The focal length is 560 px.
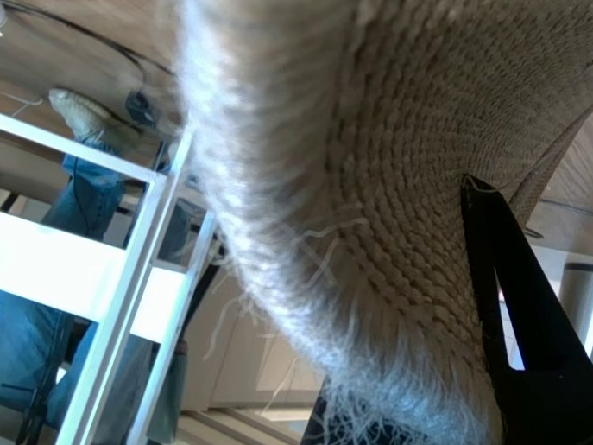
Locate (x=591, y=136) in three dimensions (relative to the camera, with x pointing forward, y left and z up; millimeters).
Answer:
(637, -361, 105)

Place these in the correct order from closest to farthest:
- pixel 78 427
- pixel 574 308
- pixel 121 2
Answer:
pixel 121 2, pixel 78 427, pixel 574 308

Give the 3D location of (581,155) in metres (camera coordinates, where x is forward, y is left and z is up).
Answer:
(0.698, -0.380, 0.090)

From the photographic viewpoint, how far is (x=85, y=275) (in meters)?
1.153

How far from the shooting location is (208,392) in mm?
2244

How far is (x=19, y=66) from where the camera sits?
4.104 ft

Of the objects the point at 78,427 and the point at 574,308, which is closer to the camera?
the point at 78,427

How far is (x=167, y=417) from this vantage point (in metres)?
1.782

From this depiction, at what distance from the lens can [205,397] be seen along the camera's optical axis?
223.6 centimetres

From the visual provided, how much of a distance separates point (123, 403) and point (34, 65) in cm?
71.0

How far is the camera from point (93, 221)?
141.8 centimetres

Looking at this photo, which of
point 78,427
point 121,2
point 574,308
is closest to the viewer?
point 121,2

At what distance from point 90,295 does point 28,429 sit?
1.147 feet

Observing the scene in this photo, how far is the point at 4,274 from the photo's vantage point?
4.136 ft

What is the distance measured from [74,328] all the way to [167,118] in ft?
1.635

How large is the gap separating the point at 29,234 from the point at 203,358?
112.1cm

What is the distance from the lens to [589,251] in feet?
3.874

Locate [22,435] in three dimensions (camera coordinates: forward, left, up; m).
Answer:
(1.274, 0.560, -0.445)

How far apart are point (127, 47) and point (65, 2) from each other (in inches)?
4.48

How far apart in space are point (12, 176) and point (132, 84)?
4.162 ft

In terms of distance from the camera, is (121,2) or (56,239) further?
(56,239)

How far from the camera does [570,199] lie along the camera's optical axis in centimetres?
88.4
